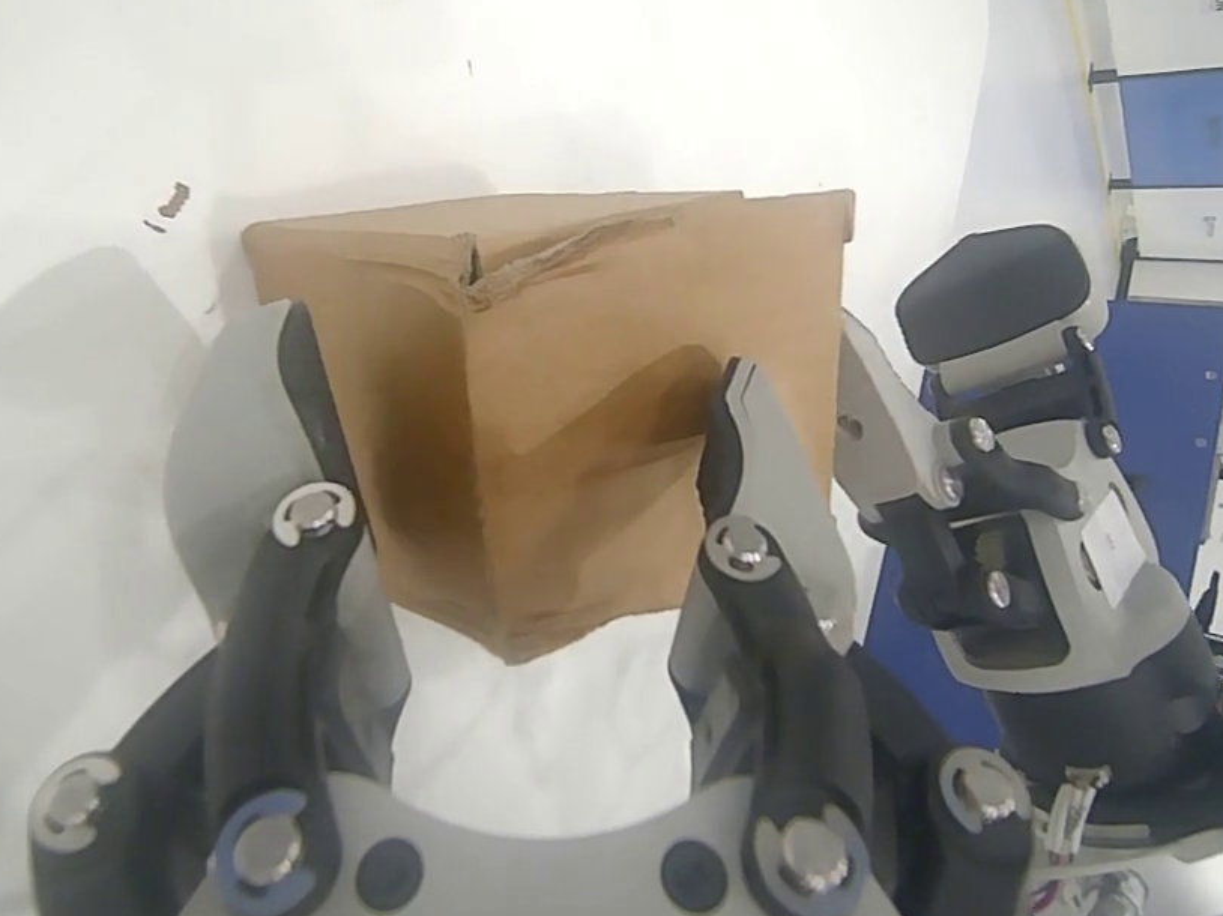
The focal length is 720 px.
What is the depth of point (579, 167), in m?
0.24
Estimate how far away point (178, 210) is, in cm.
15.0
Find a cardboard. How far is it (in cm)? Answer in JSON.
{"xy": [522, 359], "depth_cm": 11.6}
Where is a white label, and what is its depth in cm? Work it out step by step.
Position in the image: (1109, 541)
Opposite edges: (1094, 510), (1130, 584)
Apparent size = √((1130 - 1094)² + (584 - 510)²) = 82 px
Actual size ≈ 2.1 cm
Depth = focal length · actual size / apparent size = 720 · 2.1 / 82 = 18.4 cm
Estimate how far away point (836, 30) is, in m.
0.36
